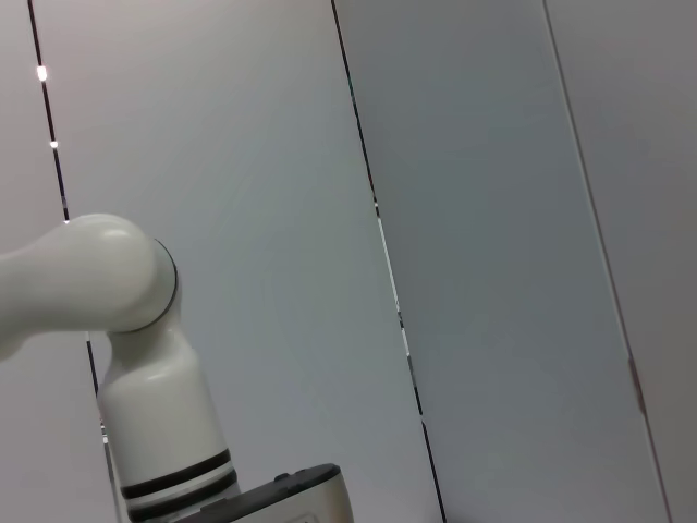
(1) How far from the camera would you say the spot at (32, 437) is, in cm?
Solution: 73.8 cm
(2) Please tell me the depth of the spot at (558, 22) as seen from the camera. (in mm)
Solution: 577 mm
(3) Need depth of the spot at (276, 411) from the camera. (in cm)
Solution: 84.3 cm
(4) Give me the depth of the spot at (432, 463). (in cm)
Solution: 90.8 cm
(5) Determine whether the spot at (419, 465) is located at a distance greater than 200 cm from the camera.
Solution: no
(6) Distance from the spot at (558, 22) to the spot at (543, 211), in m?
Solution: 0.168 m
